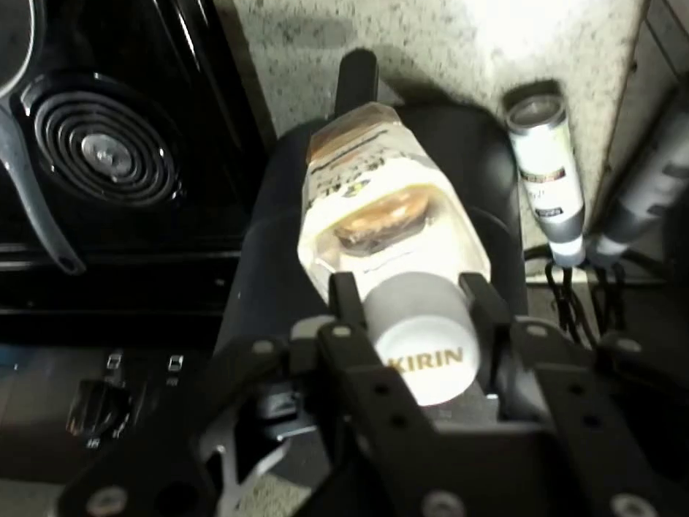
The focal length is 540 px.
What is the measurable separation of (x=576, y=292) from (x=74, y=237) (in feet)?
2.098

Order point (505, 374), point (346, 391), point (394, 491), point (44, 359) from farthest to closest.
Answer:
point (44, 359) → point (505, 374) → point (346, 391) → point (394, 491)

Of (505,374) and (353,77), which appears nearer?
(505,374)

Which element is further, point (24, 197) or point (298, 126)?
point (298, 126)

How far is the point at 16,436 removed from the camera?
58.2cm

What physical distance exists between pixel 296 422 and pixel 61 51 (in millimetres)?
483

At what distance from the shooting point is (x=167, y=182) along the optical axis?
1.877 ft

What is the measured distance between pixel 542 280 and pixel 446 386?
586 millimetres

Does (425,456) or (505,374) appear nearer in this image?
(425,456)

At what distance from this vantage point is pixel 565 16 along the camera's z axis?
18.27 inches

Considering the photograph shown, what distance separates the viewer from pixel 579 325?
0.694 m

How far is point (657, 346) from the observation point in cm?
12.4

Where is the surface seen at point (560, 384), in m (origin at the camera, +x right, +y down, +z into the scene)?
(0.040, 0.024, 0.103)

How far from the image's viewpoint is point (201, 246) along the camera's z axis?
0.648 metres

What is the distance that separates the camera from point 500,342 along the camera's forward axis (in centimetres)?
14.5

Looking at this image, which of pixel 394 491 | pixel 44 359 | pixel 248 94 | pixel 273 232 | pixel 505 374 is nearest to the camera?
pixel 394 491

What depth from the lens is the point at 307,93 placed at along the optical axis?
54.4 centimetres

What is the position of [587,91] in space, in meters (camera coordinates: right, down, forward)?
(0.226, -0.156, 0.516)

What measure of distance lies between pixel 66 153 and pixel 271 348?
1.738 feet

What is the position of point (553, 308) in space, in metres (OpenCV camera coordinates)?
(0.265, 0.064, 0.701)

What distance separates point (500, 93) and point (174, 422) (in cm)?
50.4

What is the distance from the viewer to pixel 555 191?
0.548 m

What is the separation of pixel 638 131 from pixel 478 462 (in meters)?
0.539
